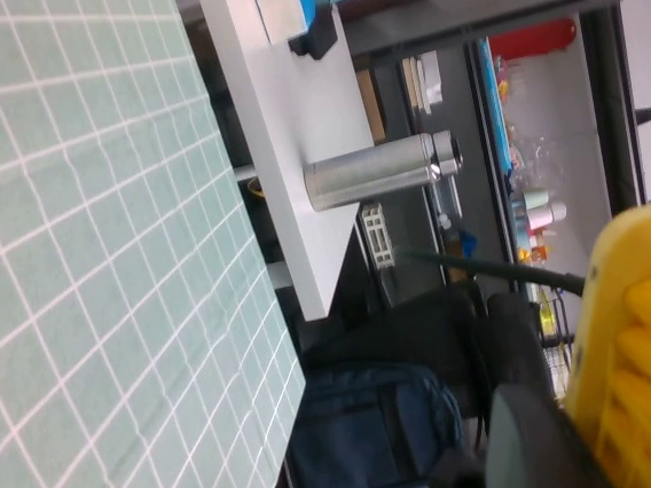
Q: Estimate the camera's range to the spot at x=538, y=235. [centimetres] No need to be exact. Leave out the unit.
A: 274
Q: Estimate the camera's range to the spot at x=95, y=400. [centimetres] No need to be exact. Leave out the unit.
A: 41
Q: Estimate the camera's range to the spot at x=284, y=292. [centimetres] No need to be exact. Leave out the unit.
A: 103
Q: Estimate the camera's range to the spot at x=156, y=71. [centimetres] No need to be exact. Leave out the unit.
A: 61
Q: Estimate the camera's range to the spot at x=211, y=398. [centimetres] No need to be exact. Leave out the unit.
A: 56
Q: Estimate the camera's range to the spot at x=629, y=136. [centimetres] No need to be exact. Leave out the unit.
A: 253
